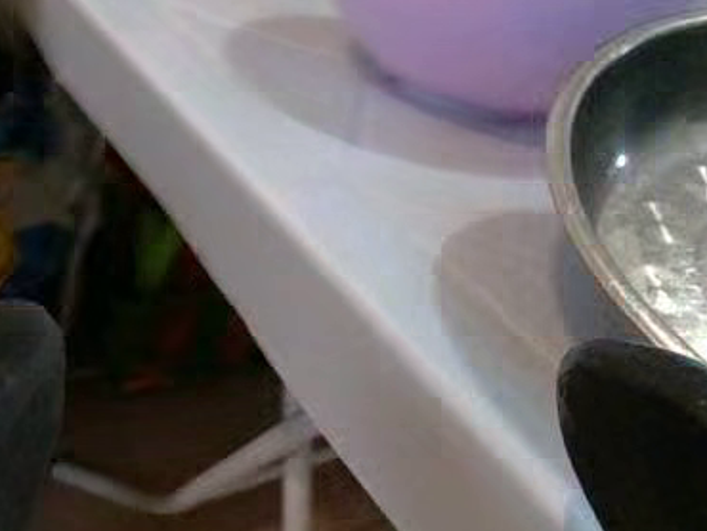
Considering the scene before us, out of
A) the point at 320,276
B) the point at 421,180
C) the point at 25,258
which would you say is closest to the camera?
the point at 320,276

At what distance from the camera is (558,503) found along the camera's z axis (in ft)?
0.476

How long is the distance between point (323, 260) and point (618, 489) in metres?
0.116

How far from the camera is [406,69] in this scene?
0.949ft

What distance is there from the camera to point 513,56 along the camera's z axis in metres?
0.258

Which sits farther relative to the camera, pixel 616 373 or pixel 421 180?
pixel 421 180

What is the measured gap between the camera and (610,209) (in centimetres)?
20.5

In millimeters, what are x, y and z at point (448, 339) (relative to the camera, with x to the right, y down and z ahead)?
(21, 17, 178)

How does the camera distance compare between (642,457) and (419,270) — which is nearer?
(642,457)

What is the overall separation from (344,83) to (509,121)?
61mm

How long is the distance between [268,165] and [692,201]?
0.375 feet

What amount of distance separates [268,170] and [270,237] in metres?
0.024

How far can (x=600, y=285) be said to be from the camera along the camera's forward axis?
14.4 cm

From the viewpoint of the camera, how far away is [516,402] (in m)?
0.166

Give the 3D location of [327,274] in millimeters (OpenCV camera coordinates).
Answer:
(-7, 2, 194)

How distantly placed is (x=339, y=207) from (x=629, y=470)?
0.458 feet

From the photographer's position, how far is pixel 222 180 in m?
0.232

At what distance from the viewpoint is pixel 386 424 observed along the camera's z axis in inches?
6.99

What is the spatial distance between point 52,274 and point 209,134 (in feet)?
2.318

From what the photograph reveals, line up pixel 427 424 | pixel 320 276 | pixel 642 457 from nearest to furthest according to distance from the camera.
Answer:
1. pixel 642 457
2. pixel 427 424
3. pixel 320 276

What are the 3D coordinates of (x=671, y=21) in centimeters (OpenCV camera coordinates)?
(8.0, -6.1, 21.0)

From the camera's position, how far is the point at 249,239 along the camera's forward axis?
8.78 inches

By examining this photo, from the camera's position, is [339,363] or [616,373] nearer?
[616,373]
